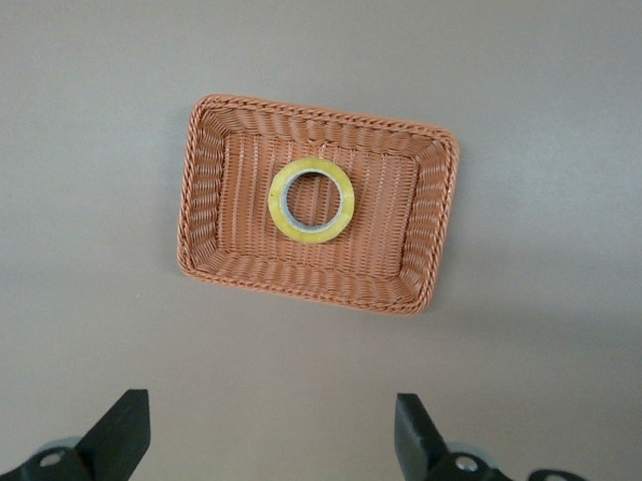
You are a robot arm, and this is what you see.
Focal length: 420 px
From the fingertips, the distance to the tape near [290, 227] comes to 40.8 centimeters.
